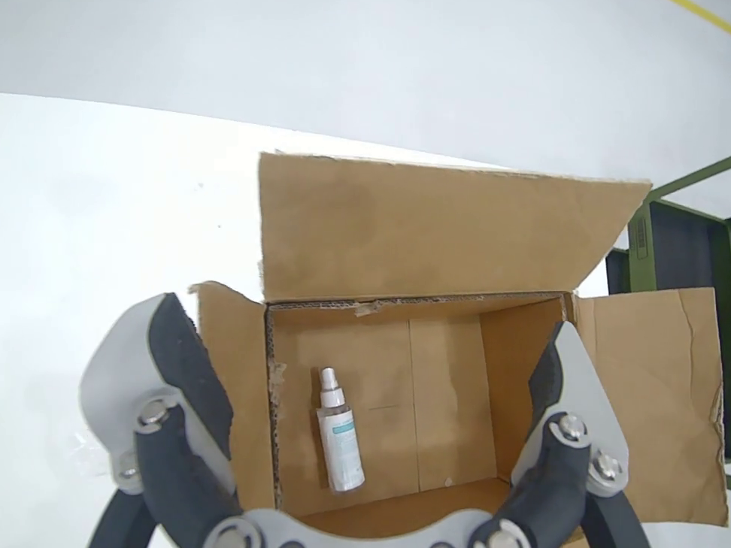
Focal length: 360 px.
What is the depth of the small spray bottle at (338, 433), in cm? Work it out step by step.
True size ≈ 13.5 cm
Opposite edges: (326, 368), (349, 490)
Size in pixels = √((349 − 326)² + (490 − 368)²) = 124 px
Depth = focal length × true size ÷ size in pixels = 360 × 13.5 ÷ 124 = 39.2 cm
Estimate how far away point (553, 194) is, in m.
0.25
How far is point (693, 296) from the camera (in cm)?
32.6
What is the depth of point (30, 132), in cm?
37.6
